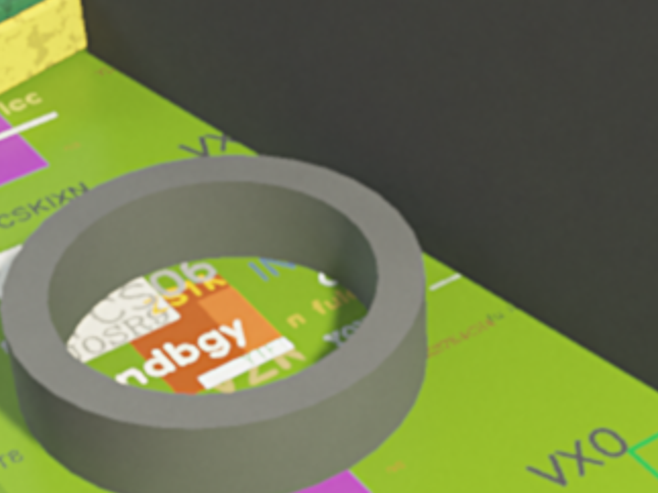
- how much further back is the surface at x=157, y=96 compared to the surface at x=363, y=58
Use cm.
- around 8.1 cm
- Can you tell if the surface at x=506, y=306 is more than 40 cm away from the camera?
- yes
- Please compute the straight-line distance between the surface at x=157, y=96 and the surface at x=538, y=229. Use cm.
- around 14.4 cm
- Please report the distance between the lens and the surface at x=538, y=229. Use cm.
- around 47.6 cm
- Give me the range from the camera to the surface at x=359, y=155. Use cm.
- around 51.6 cm
